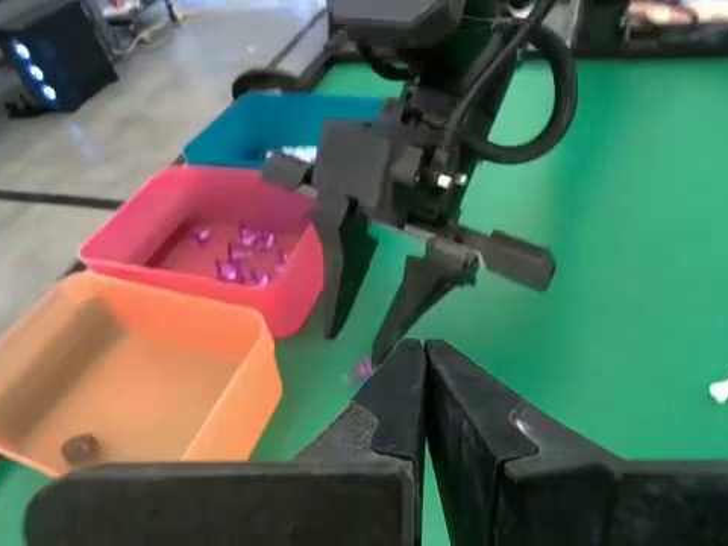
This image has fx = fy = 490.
Which one's further back, the surface at (378, 144) or the surface at (276, 166)?
=> The surface at (276, 166).
How far away does the surface at (504, 32) sit from the point where this was shot, in centimeters?
=> Around 25 cm.
Estimate how far the surface at (504, 32) lies from the surface at (144, 449) in the physical scene. (Unit: centimeters)
=> Around 34 cm.
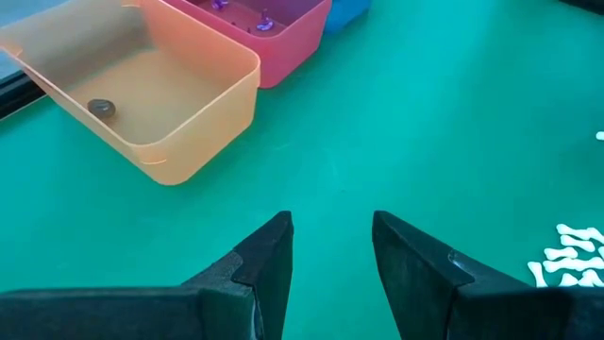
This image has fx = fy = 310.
Which one's further back, the surface at (203, 201) or the surface at (291, 30)?
=> The surface at (291, 30).
How far away does the surface at (161, 189) sit from the point where this was shot, in centimeters?
=> Around 26 cm.
Estimate how far the surface at (203, 201) lies from the surface at (161, 189) in the physical scene. (Unit: centimeters)
=> Around 4 cm.
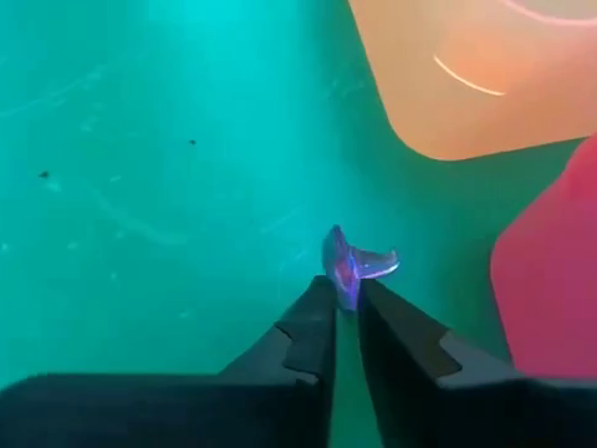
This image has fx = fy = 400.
Which one's further back, the surface at (357, 137) or the surface at (117, 289)?
=> The surface at (357, 137).
How far away does the surface at (137, 303) sit from the point where this was shot, in centimeters?
=> Around 12 cm.
Estimate how far the surface at (376, 121) lies from the surface at (258, 357) in the physical scene. (Unit: centimeters)
=> Around 11 cm.
